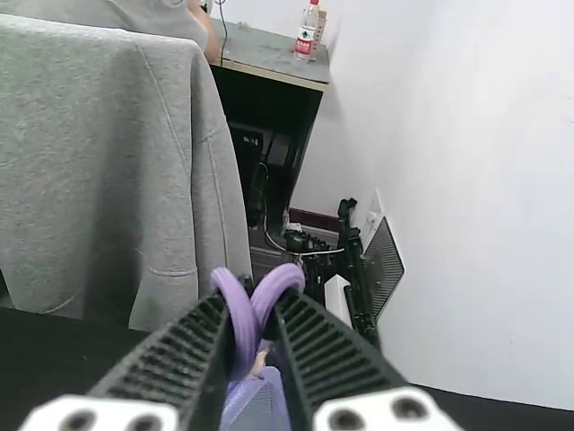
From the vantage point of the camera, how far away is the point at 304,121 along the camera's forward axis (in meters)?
1.580

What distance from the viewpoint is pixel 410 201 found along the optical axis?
1146mm

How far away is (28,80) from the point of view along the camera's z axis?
1.451ft

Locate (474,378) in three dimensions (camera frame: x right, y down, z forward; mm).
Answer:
(321, 288, 720)

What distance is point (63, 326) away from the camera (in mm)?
380

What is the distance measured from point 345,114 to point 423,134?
49.6 centimetres

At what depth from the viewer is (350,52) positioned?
1487 mm

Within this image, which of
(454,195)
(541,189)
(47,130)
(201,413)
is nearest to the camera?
(201,413)

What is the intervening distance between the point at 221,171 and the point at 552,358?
0.540 m

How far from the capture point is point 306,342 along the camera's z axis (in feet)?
0.329

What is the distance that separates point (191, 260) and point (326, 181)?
1.211m

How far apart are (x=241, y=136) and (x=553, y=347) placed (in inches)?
47.76

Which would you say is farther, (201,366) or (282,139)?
(282,139)

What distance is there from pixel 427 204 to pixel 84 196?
2.621 ft

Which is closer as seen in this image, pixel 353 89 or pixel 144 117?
pixel 144 117

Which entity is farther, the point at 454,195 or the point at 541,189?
the point at 454,195

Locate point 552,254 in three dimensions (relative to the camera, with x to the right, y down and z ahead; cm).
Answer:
(38.6, 5.8, 60.7)

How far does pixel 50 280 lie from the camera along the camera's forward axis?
0.571m

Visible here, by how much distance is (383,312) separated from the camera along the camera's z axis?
117.1 centimetres

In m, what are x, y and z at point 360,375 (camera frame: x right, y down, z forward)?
(0.015, 0.035, 0.089)

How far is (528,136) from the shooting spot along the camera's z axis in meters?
0.712

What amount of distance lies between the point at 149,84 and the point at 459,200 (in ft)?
2.231

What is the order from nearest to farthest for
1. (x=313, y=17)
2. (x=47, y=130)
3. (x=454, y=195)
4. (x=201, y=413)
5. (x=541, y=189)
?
(x=201, y=413) → (x=47, y=130) → (x=541, y=189) → (x=454, y=195) → (x=313, y=17)
